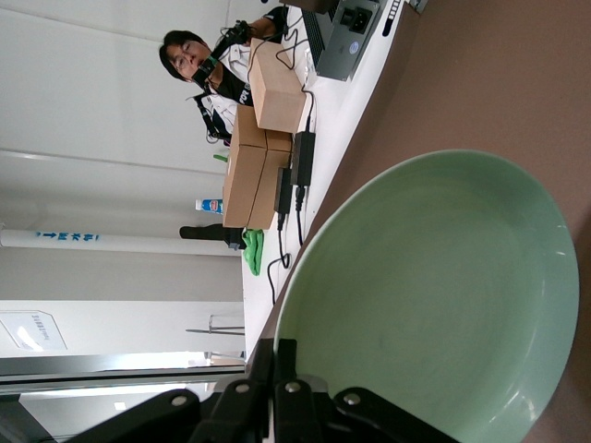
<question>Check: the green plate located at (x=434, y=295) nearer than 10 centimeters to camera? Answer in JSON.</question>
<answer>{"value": false}</answer>
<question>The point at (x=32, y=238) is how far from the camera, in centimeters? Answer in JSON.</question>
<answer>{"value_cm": 215.6}</answer>
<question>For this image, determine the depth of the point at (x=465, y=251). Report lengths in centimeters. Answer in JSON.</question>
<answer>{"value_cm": 18.1}</answer>
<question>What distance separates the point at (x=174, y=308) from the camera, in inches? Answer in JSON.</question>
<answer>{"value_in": 90.1}</answer>
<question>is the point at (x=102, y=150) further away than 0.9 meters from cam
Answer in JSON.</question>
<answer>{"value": true}</answer>
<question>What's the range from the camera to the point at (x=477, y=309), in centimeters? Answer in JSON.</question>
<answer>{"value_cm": 19.0}</answer>
